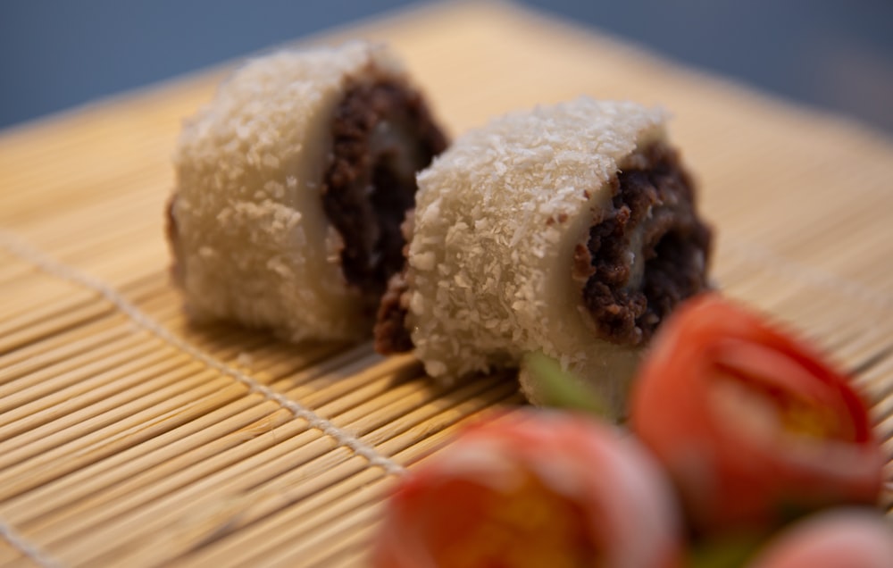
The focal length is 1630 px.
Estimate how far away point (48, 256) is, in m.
0.293
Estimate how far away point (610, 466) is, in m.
0.175
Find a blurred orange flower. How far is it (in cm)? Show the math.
Location: (751, 421)
Opposite edges: (653, 347), (871, 503)
Size in the image = √((871 - 653)² + (503 - 347)²) = 268 px
Physical size ≈ 3.0 cm
Depth = focal length × physical size / size in the image = 1630 × 3.0 / 268 = 18.2 cm
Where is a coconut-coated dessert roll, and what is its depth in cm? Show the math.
Location: (547, 247)
Opposite edges: (379, 344), (684, 170)
Size in the image = √((684 - 379)² + (344 - 170)²) = 351 px
Physical size ≈ 5.1 cm
Depth = focal length × physical size / size in the image = 1630 × 5.1 / 351 = 23.7 cm
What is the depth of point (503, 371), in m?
0.255
